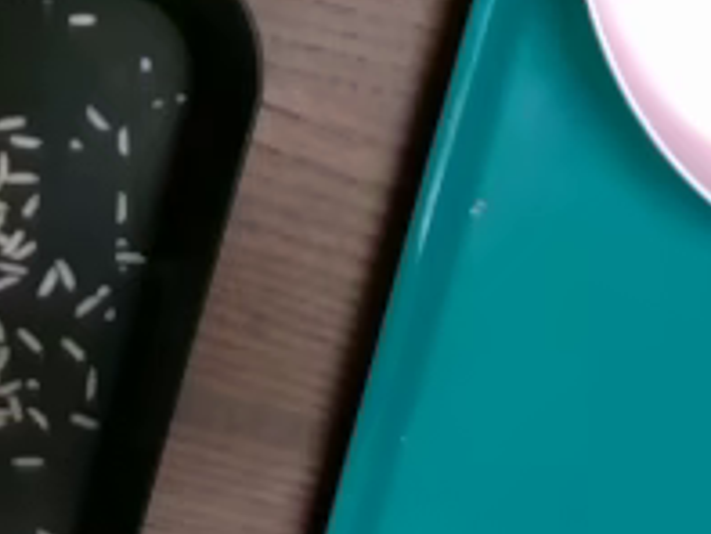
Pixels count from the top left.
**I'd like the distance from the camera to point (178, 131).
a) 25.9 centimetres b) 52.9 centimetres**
a

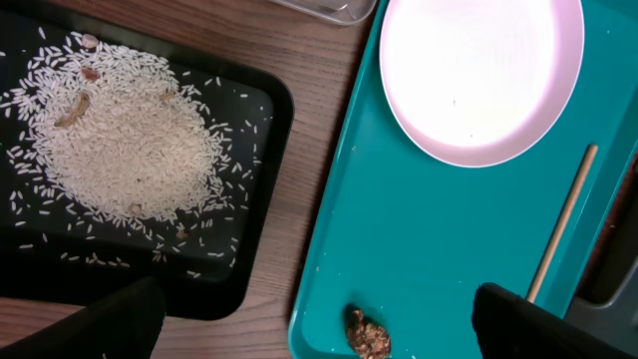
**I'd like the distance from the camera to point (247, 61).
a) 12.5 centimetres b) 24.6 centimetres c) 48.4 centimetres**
b

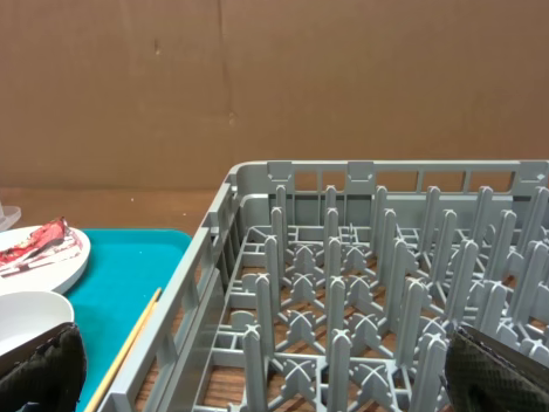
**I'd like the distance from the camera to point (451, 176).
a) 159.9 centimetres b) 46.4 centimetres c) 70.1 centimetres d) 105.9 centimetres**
b

